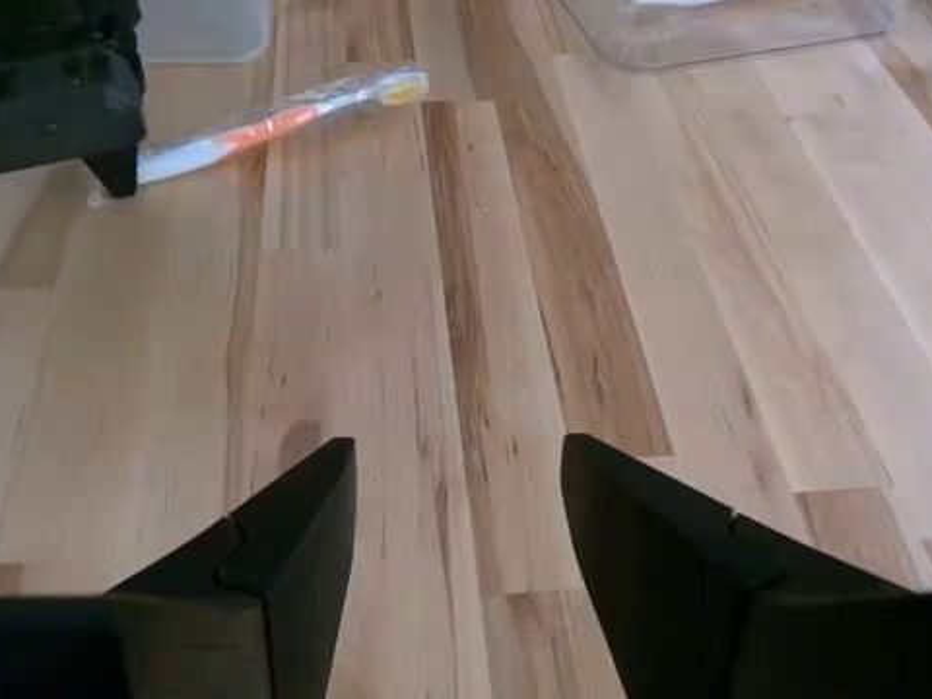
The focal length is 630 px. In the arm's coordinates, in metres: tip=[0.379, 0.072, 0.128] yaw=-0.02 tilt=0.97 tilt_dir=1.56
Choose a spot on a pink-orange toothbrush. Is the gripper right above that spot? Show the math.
Pink-orange toothbrush: pixel (272, 117)
Spot straight below the gripper: (447, 623)
Gap right in the picture ~ -0.092 m
Gap up in the picture ~ 0.263 m
Picture right, in the arm's axes = (cos(yaw), sin(yaw)) = (cos(-0.02), sin(-0.02)) = (1.000, -0.020)
Picture up, in the arm's axes = (-sin(yaw), cos(yaw)) = (0.020, 1.000)
Move = gap right * picture right + gap up * picture up = -0.092 * (1.000, -0.020) + 0.263 * (0.020, 1.000) = (-0.087, 0.265) m
Goal = tip + move = (0.379, 0.072) + (-0.087, 0.265) = (0.292, 0.337) m
Length of the move = sqrt((-0.087)**2 + 0.265**2) = 0.279 m
Lined up (within 0.02 m)? 0.279 >= 0.02, so no
